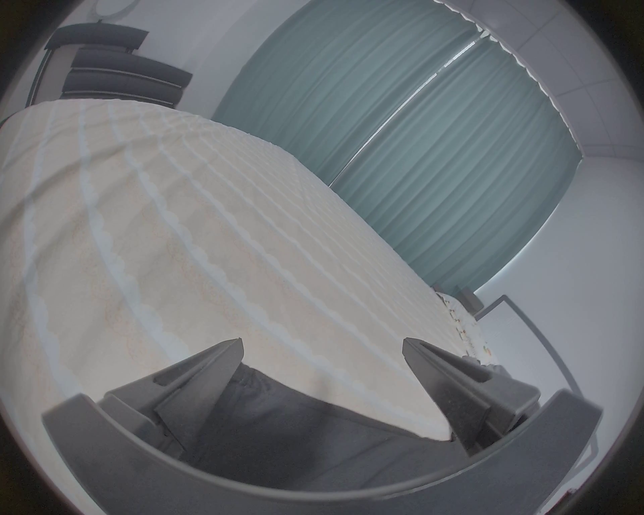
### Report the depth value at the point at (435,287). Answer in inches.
roughly 58.2 in

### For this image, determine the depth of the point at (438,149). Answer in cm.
roughly 108.3 cm

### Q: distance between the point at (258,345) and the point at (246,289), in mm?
roughly 60 mm

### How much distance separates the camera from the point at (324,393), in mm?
roughly 143 mm

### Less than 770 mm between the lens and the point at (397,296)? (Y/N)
Y

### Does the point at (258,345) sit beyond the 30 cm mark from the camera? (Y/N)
N

